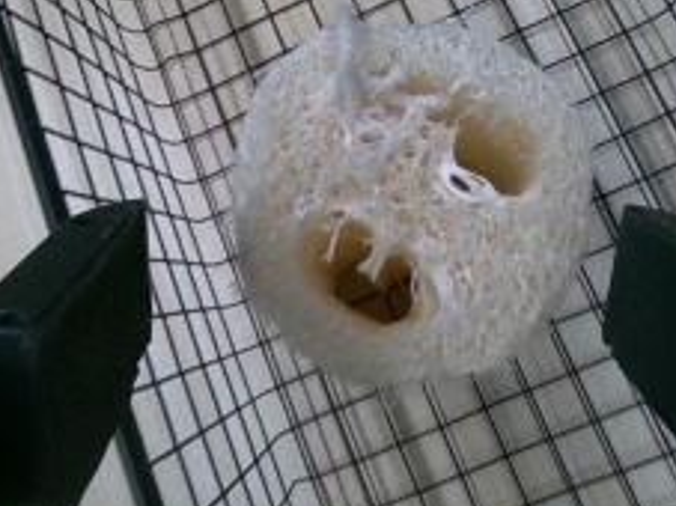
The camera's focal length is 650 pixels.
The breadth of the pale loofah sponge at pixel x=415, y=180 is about 5.7 cm.
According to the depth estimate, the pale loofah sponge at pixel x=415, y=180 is 10.6 cm from the camera.
